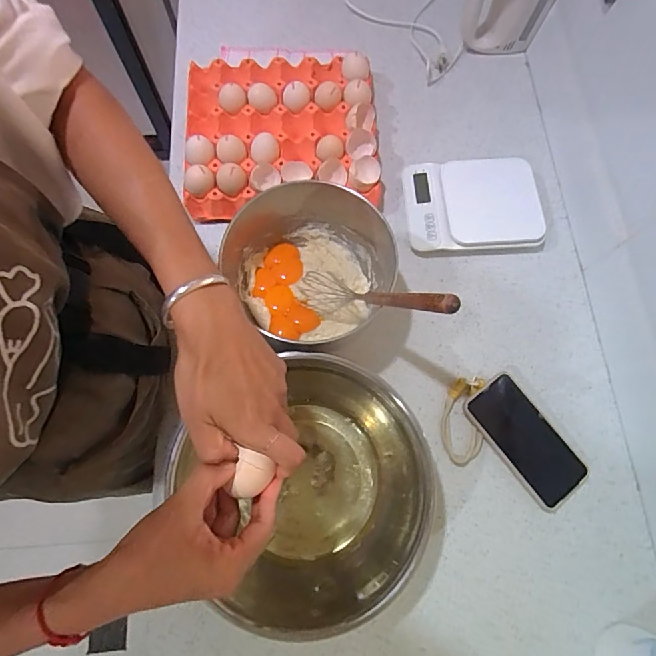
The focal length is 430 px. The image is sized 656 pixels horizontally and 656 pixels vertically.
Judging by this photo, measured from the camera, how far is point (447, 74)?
2.504 feet

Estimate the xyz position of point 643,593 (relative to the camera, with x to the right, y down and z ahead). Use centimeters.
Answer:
(38.1, 32.1, 53.0)

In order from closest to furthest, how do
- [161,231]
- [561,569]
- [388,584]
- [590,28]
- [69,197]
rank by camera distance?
1. [161,231]
2. [69,197]
3. [388,584]
4. [561,569]
5. [590,28]

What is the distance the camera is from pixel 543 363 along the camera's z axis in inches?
24.09

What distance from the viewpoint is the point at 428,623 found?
0.519 metres

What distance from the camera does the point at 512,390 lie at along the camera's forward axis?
572 millimetres

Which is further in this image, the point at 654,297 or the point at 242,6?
the point at 242,6

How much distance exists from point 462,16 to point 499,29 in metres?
0.104

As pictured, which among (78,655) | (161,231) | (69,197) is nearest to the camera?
(161,231)

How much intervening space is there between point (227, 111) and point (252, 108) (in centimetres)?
4.0

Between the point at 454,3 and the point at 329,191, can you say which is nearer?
the point at 329,191

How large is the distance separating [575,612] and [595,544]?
83 mm

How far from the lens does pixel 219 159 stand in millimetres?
654

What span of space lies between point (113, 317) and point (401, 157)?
1.674ft

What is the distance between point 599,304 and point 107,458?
26.28 inches

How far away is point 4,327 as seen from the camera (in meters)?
0.297

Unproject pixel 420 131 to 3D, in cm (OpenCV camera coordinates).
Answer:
(15.6, -33.4, 73.2)

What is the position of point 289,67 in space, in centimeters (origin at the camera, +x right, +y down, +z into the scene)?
(-6.5, -43.4, 71.7)

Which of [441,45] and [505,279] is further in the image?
[441,45]

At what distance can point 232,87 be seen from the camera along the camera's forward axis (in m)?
0.674

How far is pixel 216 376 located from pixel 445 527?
1.315 ft

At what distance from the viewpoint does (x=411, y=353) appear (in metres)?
0.614

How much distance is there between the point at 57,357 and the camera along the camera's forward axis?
0.355m
